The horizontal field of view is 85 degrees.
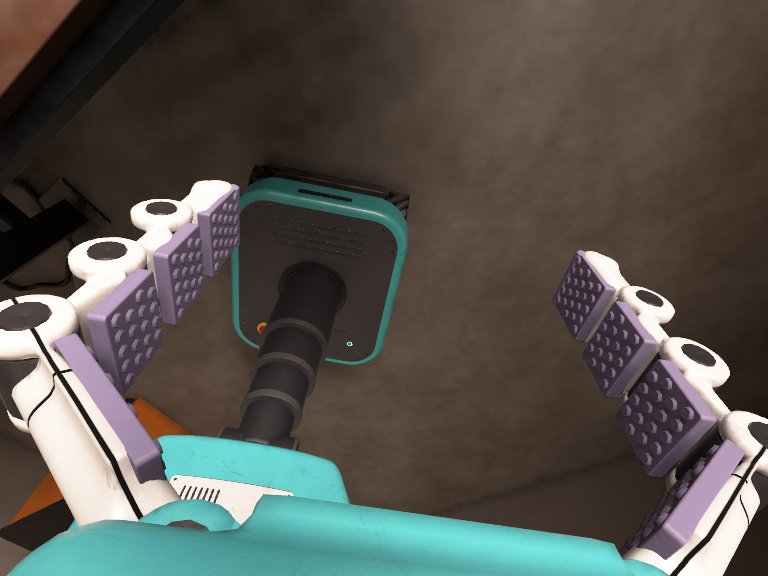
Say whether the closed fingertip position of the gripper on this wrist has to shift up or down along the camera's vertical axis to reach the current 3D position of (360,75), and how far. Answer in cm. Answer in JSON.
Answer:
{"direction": "up", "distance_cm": 54.3}

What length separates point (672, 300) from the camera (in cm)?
144.4

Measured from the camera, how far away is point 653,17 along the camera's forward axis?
1001 mm

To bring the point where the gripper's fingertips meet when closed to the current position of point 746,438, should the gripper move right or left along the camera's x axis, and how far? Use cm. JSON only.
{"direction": "right", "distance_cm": 6.4}

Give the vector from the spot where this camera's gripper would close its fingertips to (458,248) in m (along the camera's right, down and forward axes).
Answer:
(0.236, -0.114, 1.226)

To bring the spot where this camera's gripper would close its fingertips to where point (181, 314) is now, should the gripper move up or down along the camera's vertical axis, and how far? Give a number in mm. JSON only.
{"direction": "down", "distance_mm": 22}

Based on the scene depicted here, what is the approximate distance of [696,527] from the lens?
0.216ft

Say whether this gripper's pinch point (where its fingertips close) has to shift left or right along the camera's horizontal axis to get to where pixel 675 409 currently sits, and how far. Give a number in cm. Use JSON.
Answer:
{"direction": "right", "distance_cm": 5.7}

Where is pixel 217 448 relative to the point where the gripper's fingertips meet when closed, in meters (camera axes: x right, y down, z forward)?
(-0.265, 0.263, 0.501)

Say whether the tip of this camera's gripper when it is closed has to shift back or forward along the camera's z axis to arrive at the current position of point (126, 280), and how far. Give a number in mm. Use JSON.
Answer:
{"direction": "back", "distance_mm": 60}

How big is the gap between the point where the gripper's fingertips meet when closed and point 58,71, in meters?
0.38

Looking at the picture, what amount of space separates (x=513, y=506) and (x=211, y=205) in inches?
92.13

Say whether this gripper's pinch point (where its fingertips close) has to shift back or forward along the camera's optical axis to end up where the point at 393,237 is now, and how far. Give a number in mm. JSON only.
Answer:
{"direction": "forward", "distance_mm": 949}

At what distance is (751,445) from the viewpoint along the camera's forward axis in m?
0.08

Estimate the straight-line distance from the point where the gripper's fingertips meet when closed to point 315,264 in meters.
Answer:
1.02

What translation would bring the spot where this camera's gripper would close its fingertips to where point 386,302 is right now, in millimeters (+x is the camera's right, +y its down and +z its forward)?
(-1, 57, 1068)

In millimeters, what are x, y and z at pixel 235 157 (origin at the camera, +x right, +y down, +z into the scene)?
(-439, -386, 1244)

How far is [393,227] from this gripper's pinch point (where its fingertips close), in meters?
0.94

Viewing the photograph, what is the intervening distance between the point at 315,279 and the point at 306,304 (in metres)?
0.11

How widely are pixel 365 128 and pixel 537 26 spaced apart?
49.1 centimetres
